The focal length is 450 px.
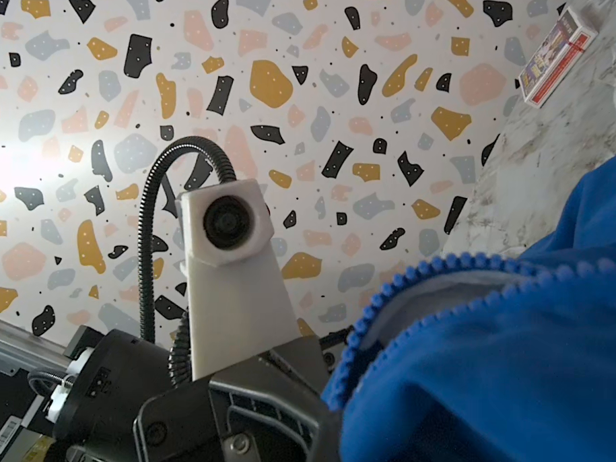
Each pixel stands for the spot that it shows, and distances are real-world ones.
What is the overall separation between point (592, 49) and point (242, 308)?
403 millimetres

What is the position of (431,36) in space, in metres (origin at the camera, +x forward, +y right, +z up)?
(0.578, 0.169, 0.248)

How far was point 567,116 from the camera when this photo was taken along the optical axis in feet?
1.299

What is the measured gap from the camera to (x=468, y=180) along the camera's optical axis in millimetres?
625

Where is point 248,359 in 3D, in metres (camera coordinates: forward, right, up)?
(0.184, -0.022, -0.045)

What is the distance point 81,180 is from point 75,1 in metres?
0.232

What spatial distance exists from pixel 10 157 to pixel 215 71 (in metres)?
0.318

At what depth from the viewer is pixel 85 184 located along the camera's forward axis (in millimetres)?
681

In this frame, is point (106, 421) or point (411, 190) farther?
point (411, 190)

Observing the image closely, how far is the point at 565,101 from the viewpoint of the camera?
40.8 centimetres

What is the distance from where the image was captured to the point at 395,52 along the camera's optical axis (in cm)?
58.9

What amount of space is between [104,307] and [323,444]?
70.9 cm

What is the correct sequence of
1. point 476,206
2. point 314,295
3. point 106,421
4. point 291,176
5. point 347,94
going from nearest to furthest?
point 106,421 < point 476,206 < point 347,94 < point 291,176 < point 314,295

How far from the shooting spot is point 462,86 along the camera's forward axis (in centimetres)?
59.1

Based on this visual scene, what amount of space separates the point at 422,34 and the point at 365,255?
0.304 meters

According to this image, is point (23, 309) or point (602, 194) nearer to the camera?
point (602, 194)

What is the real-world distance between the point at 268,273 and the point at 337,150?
1.470 ft

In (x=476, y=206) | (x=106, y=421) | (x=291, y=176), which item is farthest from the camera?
(x=291, y=176)

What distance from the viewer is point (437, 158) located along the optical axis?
62.1cm

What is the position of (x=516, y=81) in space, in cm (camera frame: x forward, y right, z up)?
(58.1, 28.6, 19.2)

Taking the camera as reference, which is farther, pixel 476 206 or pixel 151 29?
pixel 151 29

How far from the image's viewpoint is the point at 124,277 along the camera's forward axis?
27.96 inches

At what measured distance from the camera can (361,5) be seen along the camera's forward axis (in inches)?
22.74
